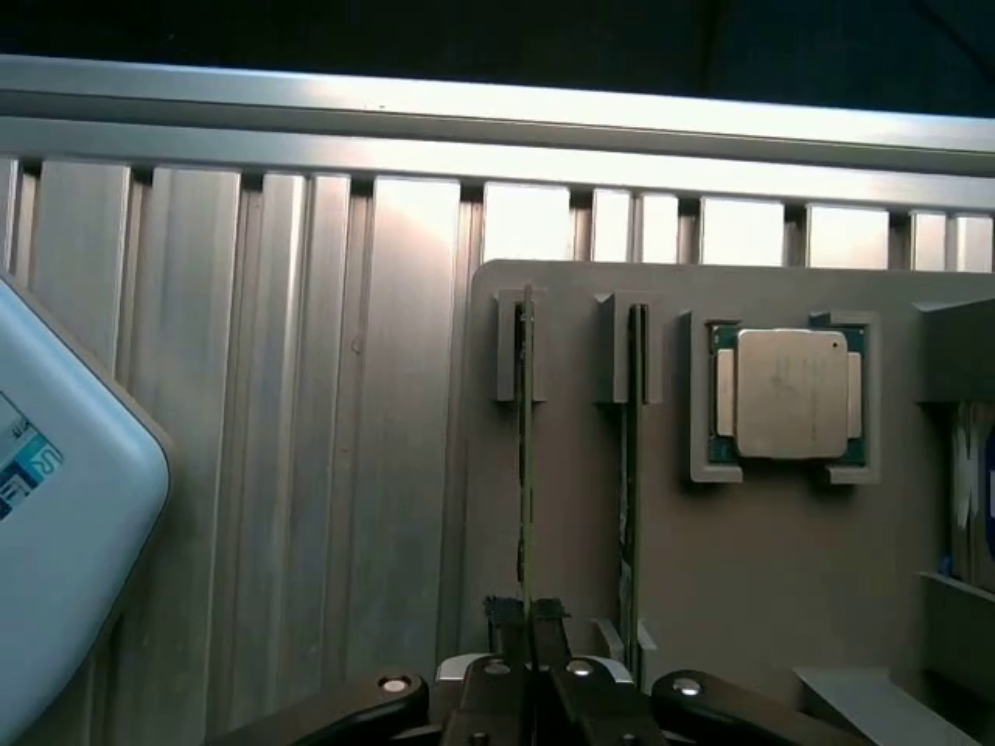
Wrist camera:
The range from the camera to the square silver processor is 20.0 cm.
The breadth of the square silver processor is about 3.7 cm.
